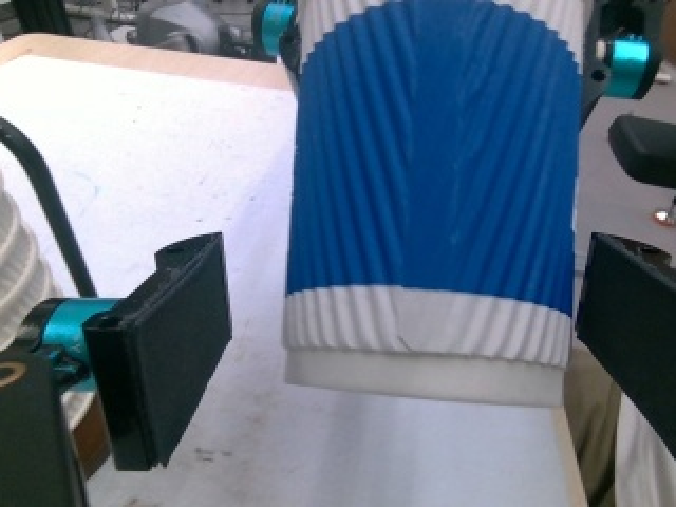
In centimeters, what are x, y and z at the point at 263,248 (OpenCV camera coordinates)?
(-4.9, -0.3, 30.5)

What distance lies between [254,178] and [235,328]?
14.8cm

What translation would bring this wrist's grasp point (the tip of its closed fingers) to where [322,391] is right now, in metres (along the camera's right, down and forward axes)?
(-0.024, 0.062, 0.118)

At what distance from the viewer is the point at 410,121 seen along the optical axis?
0.08 meters

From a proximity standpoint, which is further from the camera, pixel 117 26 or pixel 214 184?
pixel 117 26

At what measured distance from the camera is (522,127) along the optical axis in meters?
0.08

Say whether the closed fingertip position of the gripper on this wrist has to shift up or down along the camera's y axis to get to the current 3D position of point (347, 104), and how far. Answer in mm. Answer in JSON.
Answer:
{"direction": "up", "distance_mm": 36}

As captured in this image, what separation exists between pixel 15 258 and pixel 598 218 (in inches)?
67.26

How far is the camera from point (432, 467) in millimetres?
205

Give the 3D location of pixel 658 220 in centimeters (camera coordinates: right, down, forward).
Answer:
(112.6, -11.5, 154.2)

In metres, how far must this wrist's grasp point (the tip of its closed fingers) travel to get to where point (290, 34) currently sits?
0.08

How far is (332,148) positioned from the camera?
3.47 inches

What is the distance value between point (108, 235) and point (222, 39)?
1839mm

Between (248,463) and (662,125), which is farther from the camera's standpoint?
(662,125)

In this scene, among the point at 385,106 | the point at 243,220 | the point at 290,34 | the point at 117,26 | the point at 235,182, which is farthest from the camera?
the point at 117,26

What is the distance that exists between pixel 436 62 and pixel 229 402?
19.0 cm

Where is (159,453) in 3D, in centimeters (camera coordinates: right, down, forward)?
(-2.8, 3.2, 7.4)

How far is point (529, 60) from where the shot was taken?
84 millimetres

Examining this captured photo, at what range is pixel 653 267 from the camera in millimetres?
78

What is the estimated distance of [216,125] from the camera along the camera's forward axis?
42.2cm

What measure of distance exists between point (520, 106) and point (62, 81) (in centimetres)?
51.0

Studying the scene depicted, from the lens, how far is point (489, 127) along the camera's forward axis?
0.08m

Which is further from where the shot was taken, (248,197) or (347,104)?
(248,197)

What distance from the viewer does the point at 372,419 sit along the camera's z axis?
22.1cm

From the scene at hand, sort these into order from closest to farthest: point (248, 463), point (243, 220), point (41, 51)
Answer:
point (248, 463)
point (243, 220)
point (41, 51)

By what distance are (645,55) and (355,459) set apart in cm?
18.6

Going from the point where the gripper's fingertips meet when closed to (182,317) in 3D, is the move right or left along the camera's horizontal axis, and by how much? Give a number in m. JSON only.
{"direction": "left", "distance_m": 0.043}
